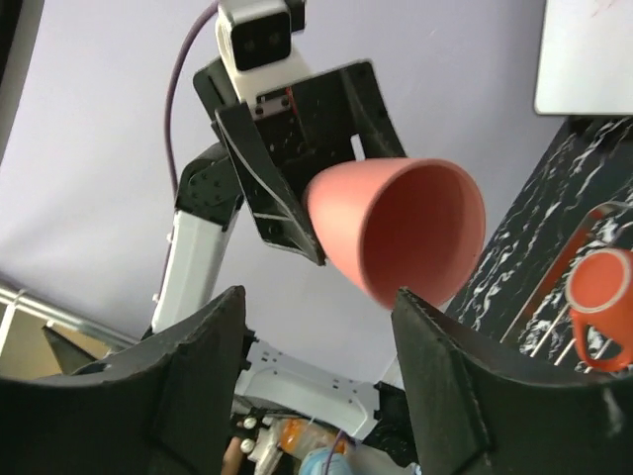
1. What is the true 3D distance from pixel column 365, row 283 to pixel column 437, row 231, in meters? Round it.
0.06 m
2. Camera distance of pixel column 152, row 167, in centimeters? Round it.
76 cm
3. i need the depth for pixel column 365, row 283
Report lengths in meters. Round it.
0.18 m
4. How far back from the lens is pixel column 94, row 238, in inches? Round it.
32 in
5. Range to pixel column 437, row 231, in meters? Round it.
0.22 m
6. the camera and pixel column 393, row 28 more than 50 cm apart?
yes
